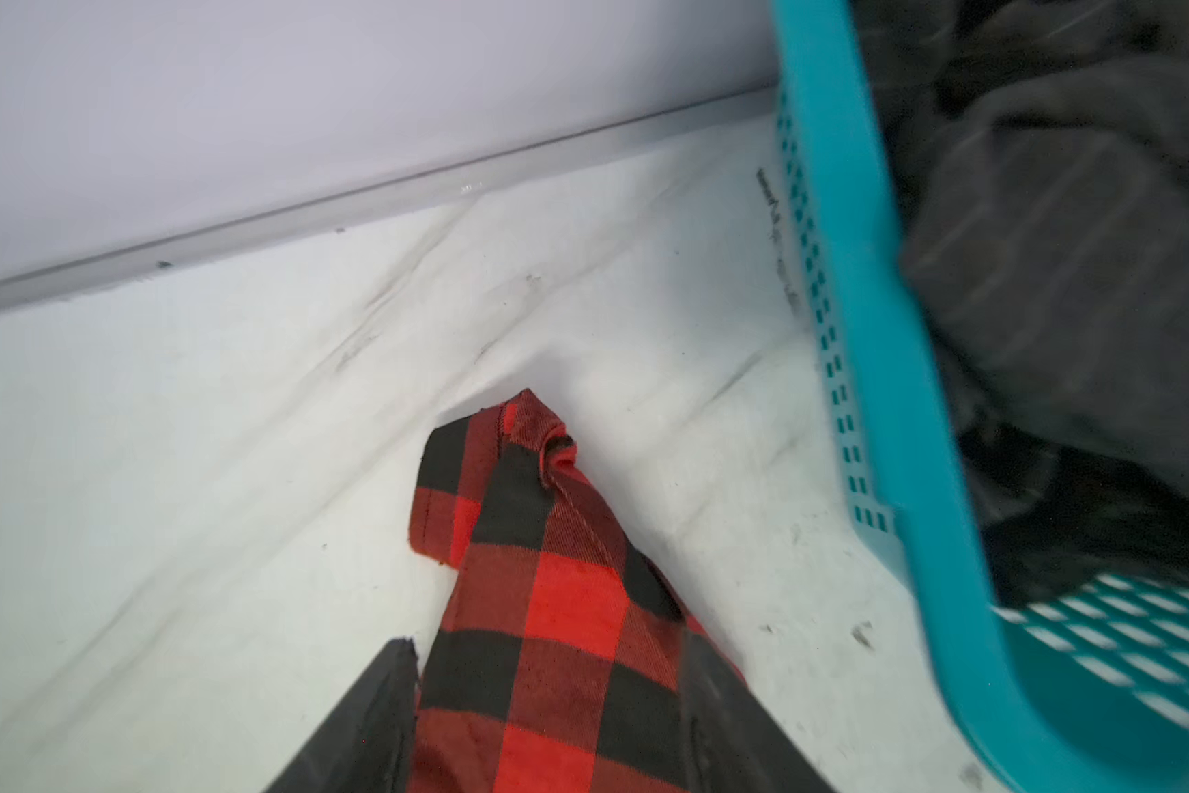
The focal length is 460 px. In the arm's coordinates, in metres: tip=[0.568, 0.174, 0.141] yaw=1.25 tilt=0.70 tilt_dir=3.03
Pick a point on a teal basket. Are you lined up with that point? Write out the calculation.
Teal basket: at (1069, 681)
Where the gripper would land if it went straight down: (578, 584)
Error right in the image ≈ 0.123 m
Error up in the image ≈ -0.010 m
Image right, in the arm's axes = (cos(yaw), sin(yaw)) = (cos(1.25), sin(1.25)) = (0.315, 0.949)
Image up, in the arm's axes = (-sin(yaw), cos(yaw)) = (-0.949, 0.315)
Move = error right × image right + error up × image up = 0.123 × (0.315, 0.949) + (-0.010) × (-0.949, 0.315) = (0.048, 0.114) m
Target = tip + move = (0.568, 0.174) + (0.048, 0.114) = (0.616, 0.288) m
Distance to move = √(0.048² + 0.114²) = 0.124 m
Lined up (within 0.02 m)? 0.124 ≥ 0.02, so no
